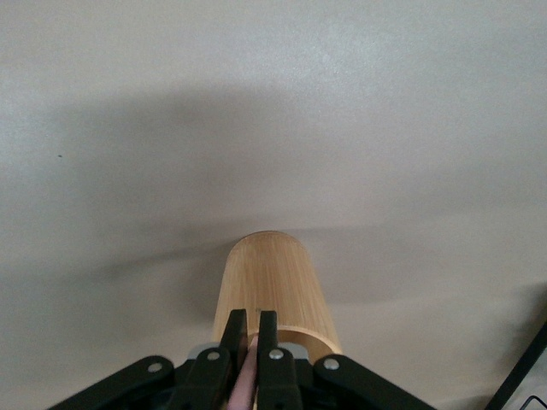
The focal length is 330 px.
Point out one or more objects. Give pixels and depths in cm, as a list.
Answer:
- pale pinkish chopstick (249, 377): 11.7 cm
- cylinder (269, 285): 22.6 cm

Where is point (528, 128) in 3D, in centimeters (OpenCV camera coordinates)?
(21.4, -6.6, 27.7)

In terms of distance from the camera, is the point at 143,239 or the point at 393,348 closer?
the point at 143,239

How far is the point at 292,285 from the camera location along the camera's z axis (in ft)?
0.76

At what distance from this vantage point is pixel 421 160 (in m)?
0.28

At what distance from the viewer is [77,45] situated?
0.24 meters

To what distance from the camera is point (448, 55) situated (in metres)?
0.26

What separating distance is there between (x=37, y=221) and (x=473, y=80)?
1.270ft

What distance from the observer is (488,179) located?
291 mm

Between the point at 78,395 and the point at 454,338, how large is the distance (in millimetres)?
364

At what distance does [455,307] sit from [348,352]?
120mm

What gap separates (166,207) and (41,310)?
0.552 feet

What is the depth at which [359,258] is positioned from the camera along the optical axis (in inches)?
12.32

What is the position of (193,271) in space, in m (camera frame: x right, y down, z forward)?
(-0.077, 0.061, 0.311)

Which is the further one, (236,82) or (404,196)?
(404,196)

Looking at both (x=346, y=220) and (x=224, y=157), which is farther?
(x=346, y=220)

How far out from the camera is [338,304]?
0.33m

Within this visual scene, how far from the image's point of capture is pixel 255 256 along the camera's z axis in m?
0.27
